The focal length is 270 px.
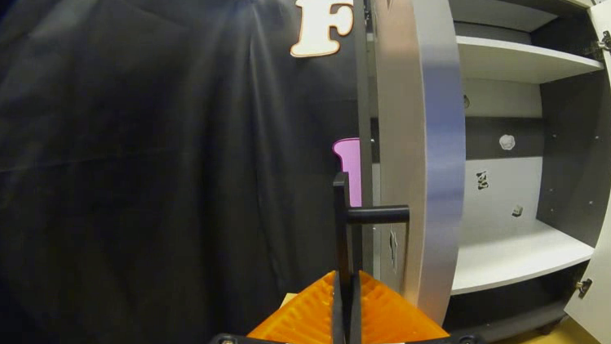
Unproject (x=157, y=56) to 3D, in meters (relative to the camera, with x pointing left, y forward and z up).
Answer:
(0.377, 0.510, 0.306)

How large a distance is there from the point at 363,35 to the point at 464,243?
58.2 centimetres

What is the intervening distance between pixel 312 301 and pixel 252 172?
2.986 ft

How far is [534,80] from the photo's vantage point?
1.472 feet

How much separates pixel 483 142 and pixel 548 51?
1.158 feet

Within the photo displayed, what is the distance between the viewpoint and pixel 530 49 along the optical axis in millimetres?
267

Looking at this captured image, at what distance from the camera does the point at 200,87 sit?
2.253 feet

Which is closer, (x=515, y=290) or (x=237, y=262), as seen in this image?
(x=515, y=290)

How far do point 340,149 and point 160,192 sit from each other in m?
0.582

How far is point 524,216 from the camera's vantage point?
22.36 inches

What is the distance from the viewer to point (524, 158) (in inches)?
21.28

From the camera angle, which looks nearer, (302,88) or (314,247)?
(302,88)

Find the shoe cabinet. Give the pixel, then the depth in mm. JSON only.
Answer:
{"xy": [520, 253], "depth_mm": 410}

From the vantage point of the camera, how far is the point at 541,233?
0.458 meters

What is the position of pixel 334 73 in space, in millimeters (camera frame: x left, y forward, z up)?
(-96, 896, 409)

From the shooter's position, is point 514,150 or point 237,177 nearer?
point 514,150

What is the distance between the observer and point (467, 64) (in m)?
0.404

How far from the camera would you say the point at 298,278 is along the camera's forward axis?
109.0 centimetres
